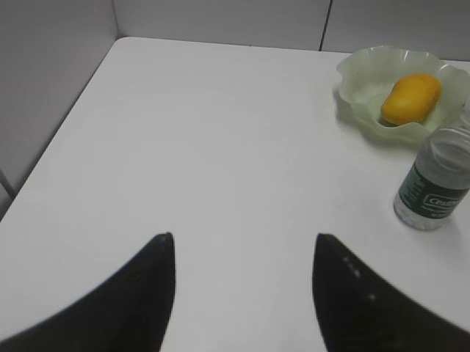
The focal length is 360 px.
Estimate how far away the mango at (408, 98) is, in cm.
51.2
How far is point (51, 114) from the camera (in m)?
0.507
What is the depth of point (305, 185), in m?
0.464
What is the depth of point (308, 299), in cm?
36.2
